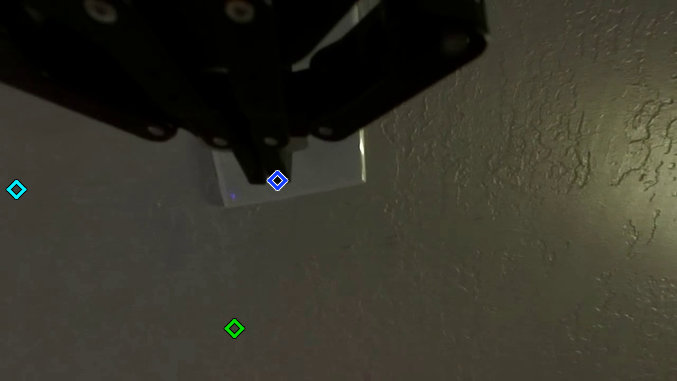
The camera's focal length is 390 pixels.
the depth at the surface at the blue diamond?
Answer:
0.163 metres
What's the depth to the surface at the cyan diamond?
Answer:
0.176 metres
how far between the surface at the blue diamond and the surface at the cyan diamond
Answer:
0.121 metres
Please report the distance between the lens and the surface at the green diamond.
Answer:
0.237 metres
